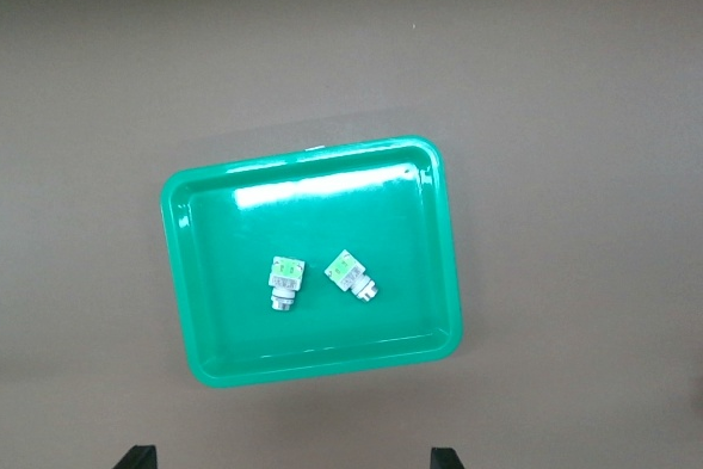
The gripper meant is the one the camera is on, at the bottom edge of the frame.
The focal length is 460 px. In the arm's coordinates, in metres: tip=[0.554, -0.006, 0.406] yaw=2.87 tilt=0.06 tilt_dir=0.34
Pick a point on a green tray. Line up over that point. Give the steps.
Green tray: at (321, 213)
Going straight down, the gripper lands at: (333, 292)
Offset right in the picture ≈ -0.012 m
Offset up in the picture ≈ 0.097 m
Picture right, in the arm's axes = (cos(yaw), sin(yaw)) = (cos(2.87), sin(2.87)) = (-0.963, 0.268)
Picture up, in the arm's axes = (-sin(yaw), cos(yaw)) = (-0.268, -0.963)
Move = offset right × picture right + offset up × picture up = -0.012 × (-0.963, 0.268) + 0.097 × (-0.268, -0.963) = (-0.014, -0.097) m
New position = tip + move = (0.554, -0.006) + (-0.014, -0.097) = (0.540, -0.103) m
Length of the move = √((-0.014)² + (-0.097)²) = 0.098 m
Lined up to begin with (within 0.02 m)? 0.098 ≥ 0.02, so no
